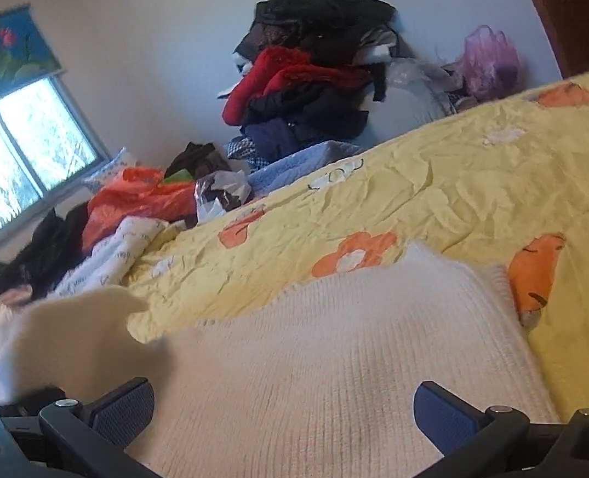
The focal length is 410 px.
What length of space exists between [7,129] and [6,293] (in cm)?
169.2

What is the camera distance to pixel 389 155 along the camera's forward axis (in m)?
0.640

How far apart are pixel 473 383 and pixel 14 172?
8.736 ft

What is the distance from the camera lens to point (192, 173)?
8.863ft

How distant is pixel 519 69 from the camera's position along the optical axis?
1.707m

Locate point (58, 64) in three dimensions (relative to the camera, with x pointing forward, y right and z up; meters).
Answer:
(2.368, -1.658, 1.295)

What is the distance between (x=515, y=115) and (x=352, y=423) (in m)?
0.518

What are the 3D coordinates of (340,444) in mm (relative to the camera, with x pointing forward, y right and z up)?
(189, 24, -104)

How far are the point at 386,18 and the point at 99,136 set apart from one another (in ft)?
6.548

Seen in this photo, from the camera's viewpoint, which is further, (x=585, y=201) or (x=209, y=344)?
(x=209, y=344)

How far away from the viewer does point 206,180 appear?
97.7 centimetres

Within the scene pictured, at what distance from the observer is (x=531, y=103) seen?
21.03 inches

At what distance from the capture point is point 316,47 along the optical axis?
1.757 metres

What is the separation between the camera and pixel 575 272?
0.725 feet

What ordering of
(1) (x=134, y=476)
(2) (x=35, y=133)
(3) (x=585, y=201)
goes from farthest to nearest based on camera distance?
(2) (x=35, y=133) → (3) (x=585, y=201) → (1) (x=134, y=476)

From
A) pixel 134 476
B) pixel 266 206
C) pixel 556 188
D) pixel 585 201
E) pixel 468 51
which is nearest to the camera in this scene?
pixel 134 476

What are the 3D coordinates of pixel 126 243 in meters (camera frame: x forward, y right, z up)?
(0.819, -0.356, -0.003)

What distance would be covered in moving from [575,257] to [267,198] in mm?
633

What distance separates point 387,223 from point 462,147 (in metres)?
0.172

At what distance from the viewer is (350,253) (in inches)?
16.75

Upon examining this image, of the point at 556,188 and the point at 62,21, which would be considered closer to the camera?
the point at 556,188

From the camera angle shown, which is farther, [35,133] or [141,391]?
[35,133]

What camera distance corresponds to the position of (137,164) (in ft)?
7.992
